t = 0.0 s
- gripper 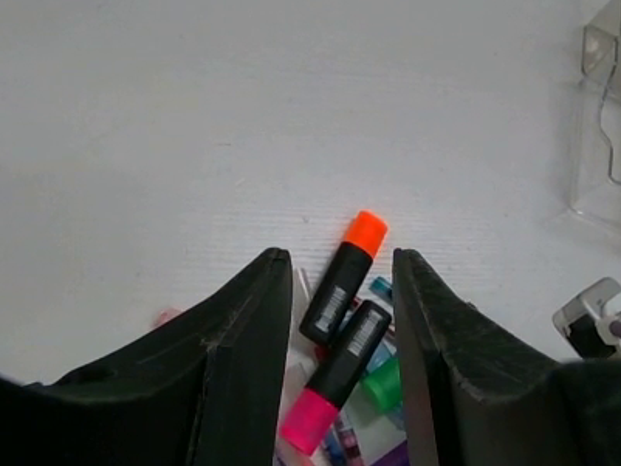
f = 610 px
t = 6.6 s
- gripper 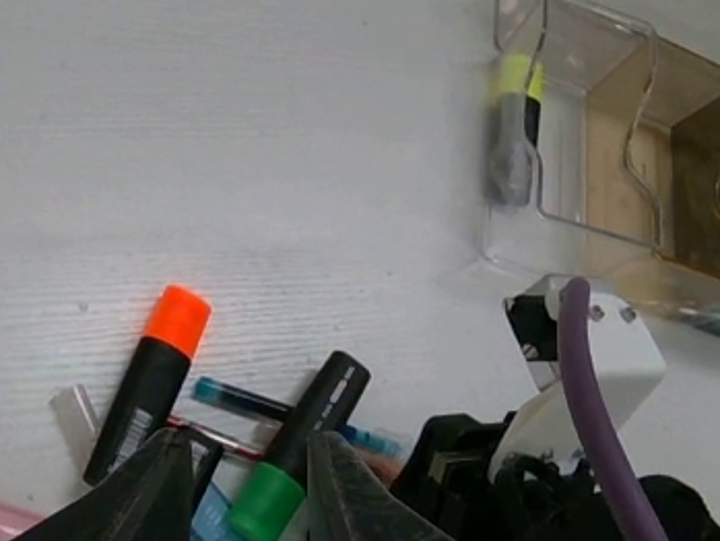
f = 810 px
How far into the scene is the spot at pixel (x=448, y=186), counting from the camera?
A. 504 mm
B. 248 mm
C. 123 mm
A

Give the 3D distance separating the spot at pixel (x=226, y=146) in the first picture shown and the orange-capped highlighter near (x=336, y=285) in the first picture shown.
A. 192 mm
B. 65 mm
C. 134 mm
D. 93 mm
C

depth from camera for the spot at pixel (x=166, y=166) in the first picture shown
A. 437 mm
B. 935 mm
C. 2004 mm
A

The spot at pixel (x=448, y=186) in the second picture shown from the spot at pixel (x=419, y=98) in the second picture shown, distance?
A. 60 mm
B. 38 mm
A

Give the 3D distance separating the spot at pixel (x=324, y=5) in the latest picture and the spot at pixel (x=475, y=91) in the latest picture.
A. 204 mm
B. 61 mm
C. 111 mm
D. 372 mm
C

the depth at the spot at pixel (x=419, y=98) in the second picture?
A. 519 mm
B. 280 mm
A

